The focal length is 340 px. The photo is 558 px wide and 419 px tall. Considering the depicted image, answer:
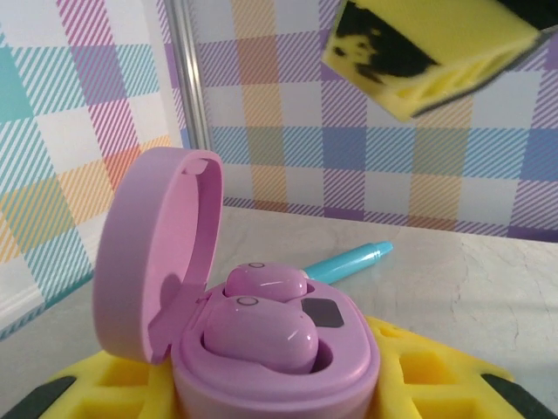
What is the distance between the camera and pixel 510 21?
91 mm

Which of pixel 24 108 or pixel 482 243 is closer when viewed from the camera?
pixel 24 108

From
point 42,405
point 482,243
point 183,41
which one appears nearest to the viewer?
point 42,405

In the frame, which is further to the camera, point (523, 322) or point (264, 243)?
point (264, 243)

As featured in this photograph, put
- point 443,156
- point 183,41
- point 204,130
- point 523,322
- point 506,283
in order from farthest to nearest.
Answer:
point 204,130 > point 183,41 > point 443,156 > point 506,283 > point 523,322

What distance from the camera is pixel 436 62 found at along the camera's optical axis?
0.08 metres

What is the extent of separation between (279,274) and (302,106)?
0.65 metres

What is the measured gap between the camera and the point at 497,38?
0.09 metres

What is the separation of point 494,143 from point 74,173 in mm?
698

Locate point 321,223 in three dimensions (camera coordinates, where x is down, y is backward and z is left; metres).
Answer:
(0.024, -0.660, -0.091)

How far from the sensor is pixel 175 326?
0.07m

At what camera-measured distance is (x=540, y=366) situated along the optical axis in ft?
1.12

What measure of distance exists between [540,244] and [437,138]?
0.24 m

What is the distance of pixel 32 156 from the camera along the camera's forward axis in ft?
1.58

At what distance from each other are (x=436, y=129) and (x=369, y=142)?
0.394 ft

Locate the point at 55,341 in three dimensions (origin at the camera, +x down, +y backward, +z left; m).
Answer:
(0.166, -0.428, 0.276)

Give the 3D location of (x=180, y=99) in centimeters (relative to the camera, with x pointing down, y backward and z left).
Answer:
(-24.6, -75.8, 20.7)

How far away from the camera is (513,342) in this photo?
36.8 cm

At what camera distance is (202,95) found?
2.512 ft

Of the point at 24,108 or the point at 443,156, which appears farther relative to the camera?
the point at 443,156

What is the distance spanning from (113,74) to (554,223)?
2.659 ft

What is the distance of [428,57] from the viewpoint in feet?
0.25

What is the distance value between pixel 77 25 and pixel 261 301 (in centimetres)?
62.7
